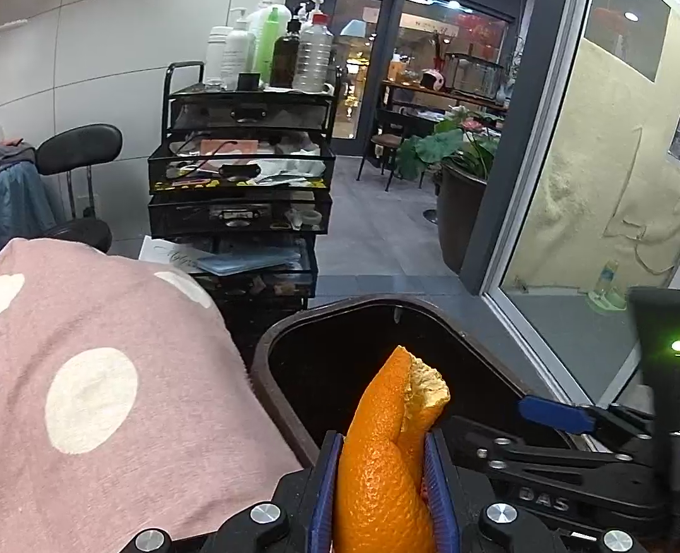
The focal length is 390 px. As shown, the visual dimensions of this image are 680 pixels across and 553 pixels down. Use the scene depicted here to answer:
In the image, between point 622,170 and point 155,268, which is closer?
point 155,268

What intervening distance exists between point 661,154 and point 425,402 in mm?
2188

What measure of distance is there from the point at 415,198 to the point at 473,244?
1673 millimetres

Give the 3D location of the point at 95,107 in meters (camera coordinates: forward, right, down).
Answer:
(0.997, -0.802, -0.585)

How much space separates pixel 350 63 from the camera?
12.639 ft

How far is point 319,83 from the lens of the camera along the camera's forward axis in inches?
29.08

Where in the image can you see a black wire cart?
(242, 190)

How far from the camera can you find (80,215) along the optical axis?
1087 mm

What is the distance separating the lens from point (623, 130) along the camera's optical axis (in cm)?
132.9

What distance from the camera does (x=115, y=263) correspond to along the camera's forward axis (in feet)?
1.063

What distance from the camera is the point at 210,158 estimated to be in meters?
0.637

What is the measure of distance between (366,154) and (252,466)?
405.9 centimetres

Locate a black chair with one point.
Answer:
(77, 146)

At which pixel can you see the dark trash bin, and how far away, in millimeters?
(283, 354), 357 millimeters

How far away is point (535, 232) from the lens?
5.000 ft

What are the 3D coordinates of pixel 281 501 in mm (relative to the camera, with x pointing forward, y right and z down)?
(80, -15, 52)

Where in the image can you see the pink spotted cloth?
[36, 455]

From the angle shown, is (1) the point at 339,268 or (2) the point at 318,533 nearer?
(2) the point at 318,533

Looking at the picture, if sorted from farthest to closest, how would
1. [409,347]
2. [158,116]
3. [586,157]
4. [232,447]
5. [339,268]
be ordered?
[339,268] → [586,157] → [158,116] → [409,347] → [232,447]

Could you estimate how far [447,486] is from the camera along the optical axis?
80mm

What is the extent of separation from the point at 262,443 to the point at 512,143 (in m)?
1.532
